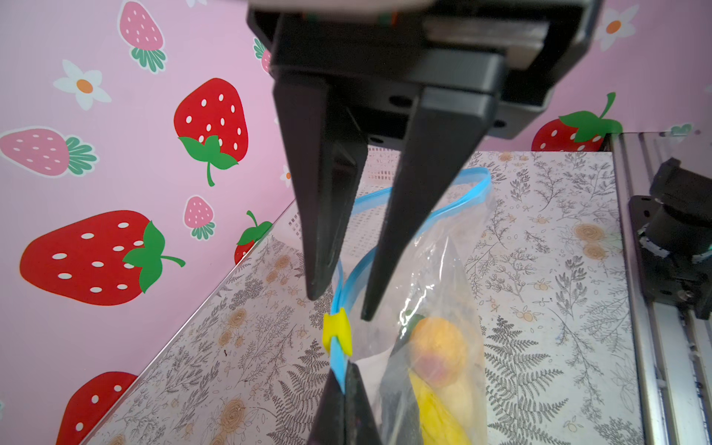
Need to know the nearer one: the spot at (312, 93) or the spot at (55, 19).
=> The spot at (312, 93)
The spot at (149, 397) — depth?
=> Around 18.3 inches
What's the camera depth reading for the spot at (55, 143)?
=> Around 15.3 inches
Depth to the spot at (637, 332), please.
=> Around 12.5 inches
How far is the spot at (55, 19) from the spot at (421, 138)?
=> Around 23.7 inches
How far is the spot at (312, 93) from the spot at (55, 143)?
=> Around 21.6 inches
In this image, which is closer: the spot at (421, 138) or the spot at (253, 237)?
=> The spot at (421, 138)
